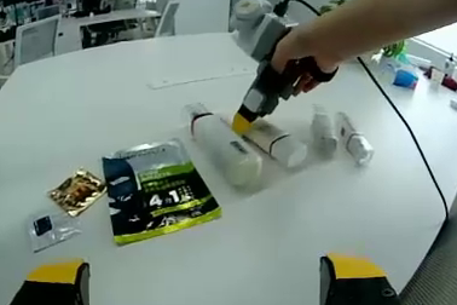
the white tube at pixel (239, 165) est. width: 1.8 inches.
